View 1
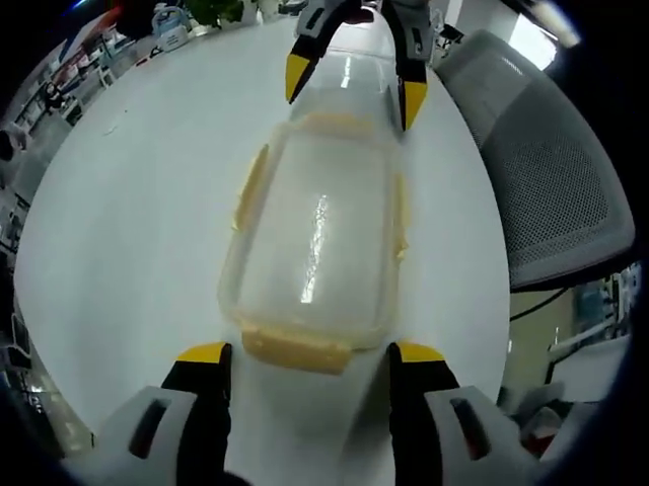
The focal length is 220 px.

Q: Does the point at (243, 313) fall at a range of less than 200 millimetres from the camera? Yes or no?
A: Yes.
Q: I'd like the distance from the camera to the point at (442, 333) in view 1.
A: Approximately 127 millimetres.
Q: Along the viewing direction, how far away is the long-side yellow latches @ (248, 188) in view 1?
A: Approximately 163 millimetres.
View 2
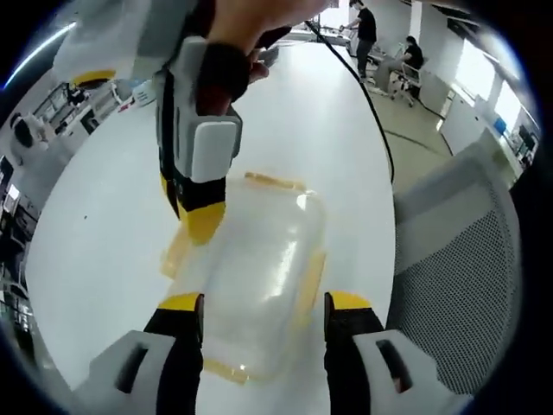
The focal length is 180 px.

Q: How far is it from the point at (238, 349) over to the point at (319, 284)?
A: Approximately 121 millimetres.
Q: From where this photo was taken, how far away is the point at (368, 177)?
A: Approximately 272 millimetres.
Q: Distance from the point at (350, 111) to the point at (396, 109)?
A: Approximately 2484 millimetres.
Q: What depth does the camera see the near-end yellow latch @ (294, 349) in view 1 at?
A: Approximately 122 millimetres.
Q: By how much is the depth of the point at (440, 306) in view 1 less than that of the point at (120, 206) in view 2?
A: 143 millimetres.
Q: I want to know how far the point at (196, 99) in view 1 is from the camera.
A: Approximately 221 millimetres.
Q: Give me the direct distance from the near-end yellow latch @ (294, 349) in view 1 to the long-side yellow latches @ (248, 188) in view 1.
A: Approximately 126 millimetres.
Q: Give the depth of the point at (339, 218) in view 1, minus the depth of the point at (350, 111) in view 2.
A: -228 millimetres.
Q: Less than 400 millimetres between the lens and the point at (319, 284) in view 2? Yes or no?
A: Yes.
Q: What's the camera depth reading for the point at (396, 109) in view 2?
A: Approximately 1893 millimetres.
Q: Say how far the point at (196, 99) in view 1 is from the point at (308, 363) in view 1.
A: Approximately 352 millimetres.
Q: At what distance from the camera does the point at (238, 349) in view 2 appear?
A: Approximately 160 millimetres.
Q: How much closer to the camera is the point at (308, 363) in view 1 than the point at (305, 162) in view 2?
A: 171 millimetres.
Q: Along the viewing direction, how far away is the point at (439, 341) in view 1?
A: Approximately 125 millimetres.
